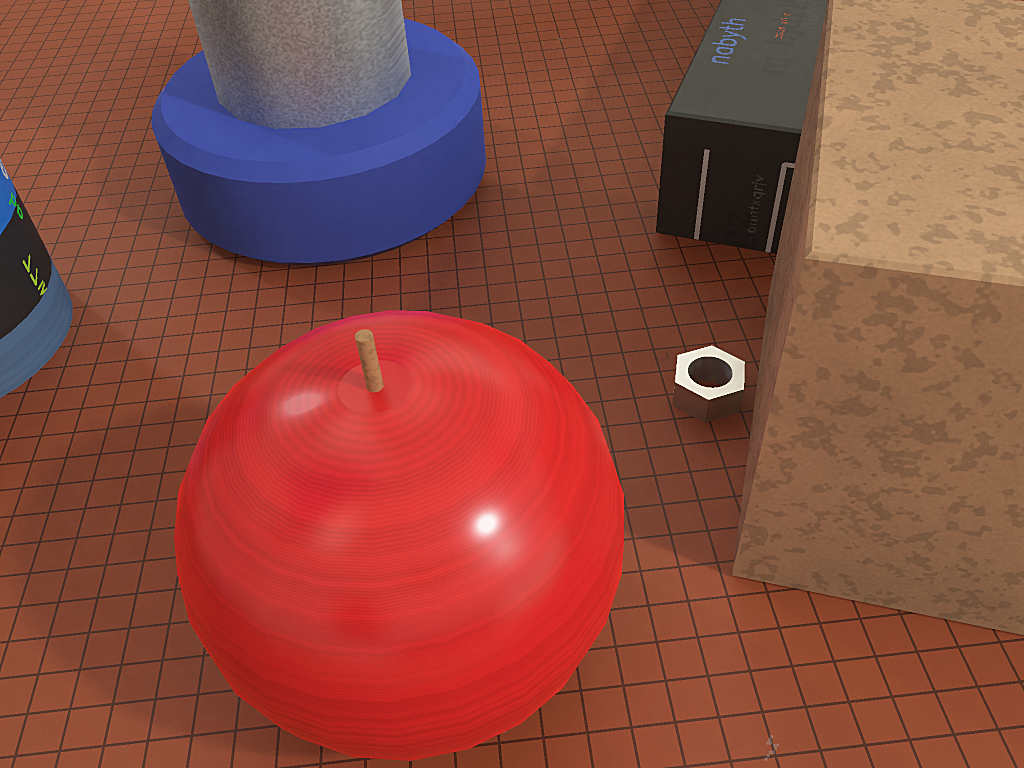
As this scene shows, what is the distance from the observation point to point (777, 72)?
0.834 feet

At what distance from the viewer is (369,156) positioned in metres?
0.246

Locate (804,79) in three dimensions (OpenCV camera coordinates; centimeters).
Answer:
(8.0, -8.4, 25.1)

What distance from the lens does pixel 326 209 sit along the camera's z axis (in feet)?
0.822

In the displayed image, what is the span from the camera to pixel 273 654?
0.418 ft

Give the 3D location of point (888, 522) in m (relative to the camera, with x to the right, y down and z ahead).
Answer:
(0.068, 0.025, 0.164)

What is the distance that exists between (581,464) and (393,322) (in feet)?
0.126

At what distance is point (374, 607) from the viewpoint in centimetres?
12.2

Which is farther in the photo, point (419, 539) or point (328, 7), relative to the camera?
point (328, 7)

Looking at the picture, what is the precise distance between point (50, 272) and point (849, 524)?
0.689ft

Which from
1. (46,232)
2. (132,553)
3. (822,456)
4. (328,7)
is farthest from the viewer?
(46,232)

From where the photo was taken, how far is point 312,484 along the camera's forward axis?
0.126 metres

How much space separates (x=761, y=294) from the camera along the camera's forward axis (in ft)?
0.821

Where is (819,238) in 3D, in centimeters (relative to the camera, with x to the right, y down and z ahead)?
(4.4, -2.1, 13.1)

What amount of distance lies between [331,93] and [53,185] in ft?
0.388

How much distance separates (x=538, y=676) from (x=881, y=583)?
7.9 centimetres

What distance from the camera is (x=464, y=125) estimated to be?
0.868 feet

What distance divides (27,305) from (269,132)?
7.8cm

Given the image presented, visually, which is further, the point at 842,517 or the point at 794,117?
the point at 794,117

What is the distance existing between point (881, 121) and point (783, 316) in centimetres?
3.6

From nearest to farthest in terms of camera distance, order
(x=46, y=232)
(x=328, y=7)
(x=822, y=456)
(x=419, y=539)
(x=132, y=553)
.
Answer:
(x=419, y=539)
(x=822, y=456)
(x=132, y=553)
(x=328, y=7)
(x=46, y=232)

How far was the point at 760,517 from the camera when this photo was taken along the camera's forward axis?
0.567ft
